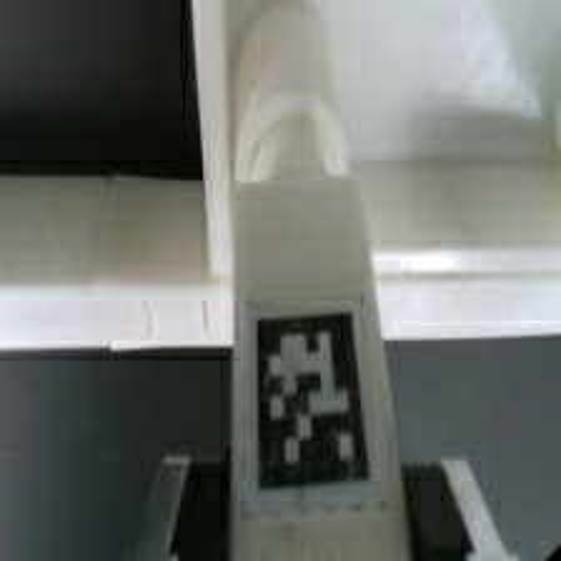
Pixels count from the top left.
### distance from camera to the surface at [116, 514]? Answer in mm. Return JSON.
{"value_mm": 282}

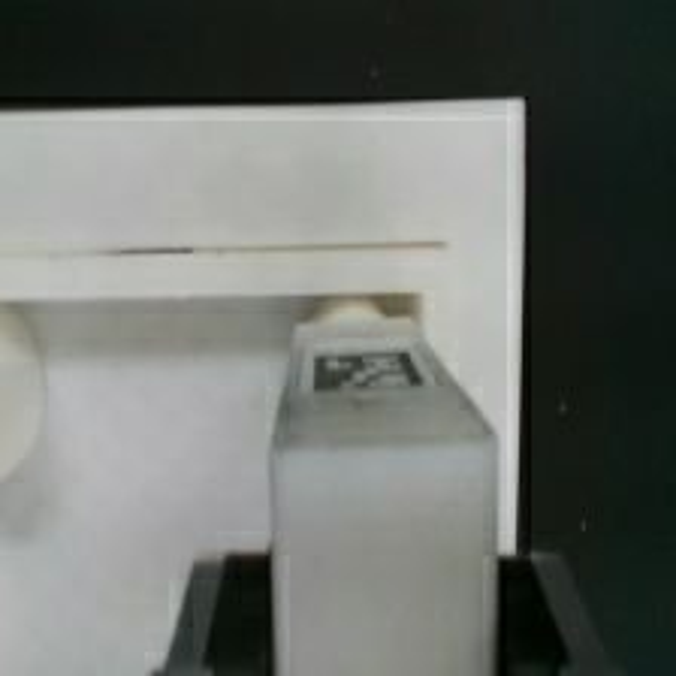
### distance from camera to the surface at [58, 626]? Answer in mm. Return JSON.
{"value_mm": 163}

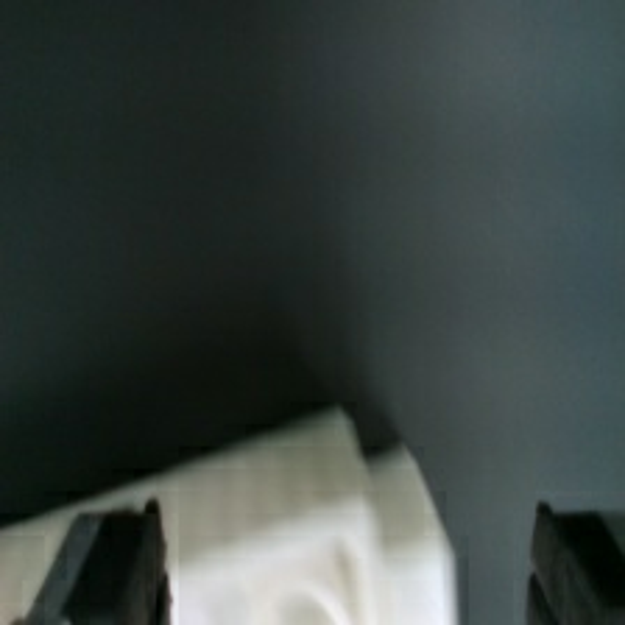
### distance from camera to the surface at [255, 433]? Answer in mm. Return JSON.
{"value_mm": 153}

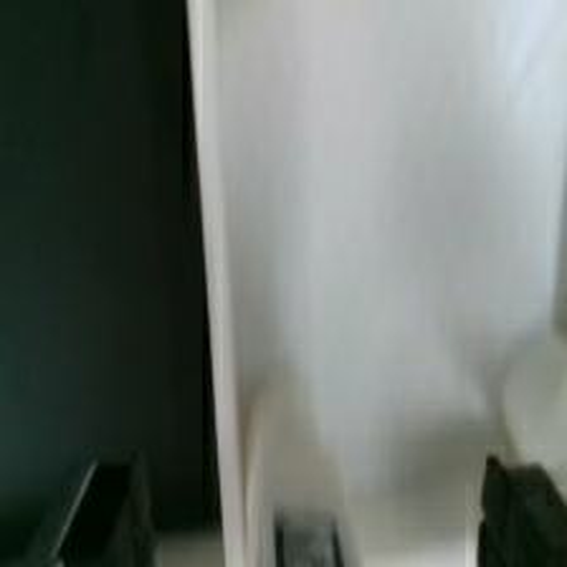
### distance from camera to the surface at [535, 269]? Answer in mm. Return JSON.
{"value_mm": 166}

